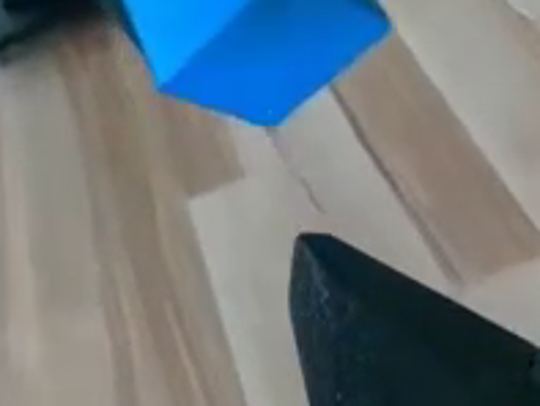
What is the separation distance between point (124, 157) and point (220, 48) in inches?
14.05

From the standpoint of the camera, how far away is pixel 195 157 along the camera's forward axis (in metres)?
0.472

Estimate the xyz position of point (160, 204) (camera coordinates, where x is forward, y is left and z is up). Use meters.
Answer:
(0.459, 0.057, -0.001)

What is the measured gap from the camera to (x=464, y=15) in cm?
47.9

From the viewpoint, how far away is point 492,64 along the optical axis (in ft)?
1.482

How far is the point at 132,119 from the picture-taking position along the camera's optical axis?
19.97 inches

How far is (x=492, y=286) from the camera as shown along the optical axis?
37.9 cm

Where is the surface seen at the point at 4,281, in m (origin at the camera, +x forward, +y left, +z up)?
(0.457, 0.140, -0.042)

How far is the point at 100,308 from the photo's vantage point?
428 millimetres

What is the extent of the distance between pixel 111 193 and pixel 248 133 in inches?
3.14

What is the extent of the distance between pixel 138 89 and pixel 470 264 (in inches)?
8.89

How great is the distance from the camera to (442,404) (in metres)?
0.080

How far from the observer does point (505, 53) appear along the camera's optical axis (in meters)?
0.454

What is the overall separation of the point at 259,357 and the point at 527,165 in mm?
141

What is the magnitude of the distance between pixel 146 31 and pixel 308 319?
0.062 m

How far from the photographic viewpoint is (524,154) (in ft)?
1.359

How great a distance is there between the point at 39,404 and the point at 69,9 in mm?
291

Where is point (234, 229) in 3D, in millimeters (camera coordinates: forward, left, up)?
(433, 19, -12)
